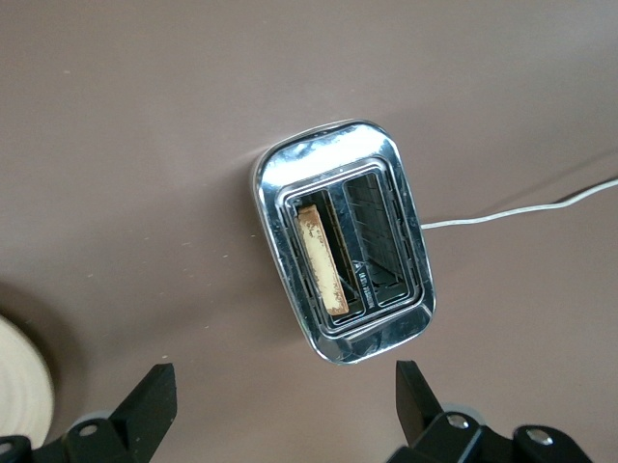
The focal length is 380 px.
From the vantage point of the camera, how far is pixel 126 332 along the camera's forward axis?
0.529m

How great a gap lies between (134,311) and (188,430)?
20.6cm

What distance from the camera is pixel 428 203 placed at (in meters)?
0.586

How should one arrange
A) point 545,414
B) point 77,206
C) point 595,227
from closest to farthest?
point 77,206 → point 595,227 → point 545,414

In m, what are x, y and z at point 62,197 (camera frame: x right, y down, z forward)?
(-0.328, -0.047, 0.487)

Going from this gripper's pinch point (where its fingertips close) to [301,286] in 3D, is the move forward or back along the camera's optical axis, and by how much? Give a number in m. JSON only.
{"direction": "forward", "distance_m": 0.215}

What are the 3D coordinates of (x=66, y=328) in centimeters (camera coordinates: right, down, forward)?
(-34.0, 13.3, 51.4)

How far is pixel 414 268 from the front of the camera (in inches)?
15.90

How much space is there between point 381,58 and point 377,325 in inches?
14.94

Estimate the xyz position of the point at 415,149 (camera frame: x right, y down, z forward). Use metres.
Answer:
(0.159, -0.128, 0.568)

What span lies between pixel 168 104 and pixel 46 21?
0.544 feet

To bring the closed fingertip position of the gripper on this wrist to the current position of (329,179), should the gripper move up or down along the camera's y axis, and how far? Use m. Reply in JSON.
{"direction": "up", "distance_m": 0.112}

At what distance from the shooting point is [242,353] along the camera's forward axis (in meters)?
0.565

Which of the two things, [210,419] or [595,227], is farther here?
[595,227]

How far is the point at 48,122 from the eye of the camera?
18.55 inches

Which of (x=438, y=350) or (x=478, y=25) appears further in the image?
(x=438, y=350)

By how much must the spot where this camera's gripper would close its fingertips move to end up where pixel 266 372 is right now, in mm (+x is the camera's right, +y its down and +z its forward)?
(-59, 157, 414)

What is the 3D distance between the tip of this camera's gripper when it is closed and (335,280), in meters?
0.213

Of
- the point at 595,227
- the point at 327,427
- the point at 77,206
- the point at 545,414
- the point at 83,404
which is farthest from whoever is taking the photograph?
the point at 545,414

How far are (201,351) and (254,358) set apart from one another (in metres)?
0.080

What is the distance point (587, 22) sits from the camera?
591mm

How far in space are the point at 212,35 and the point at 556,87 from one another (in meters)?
0.539

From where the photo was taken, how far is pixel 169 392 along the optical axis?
5.75 inches

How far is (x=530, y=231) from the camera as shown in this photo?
62.8 centimetres

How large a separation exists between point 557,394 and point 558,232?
311 mm

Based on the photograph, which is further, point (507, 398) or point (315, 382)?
point (507, 398)

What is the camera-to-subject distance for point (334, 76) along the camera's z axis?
1.734 feet
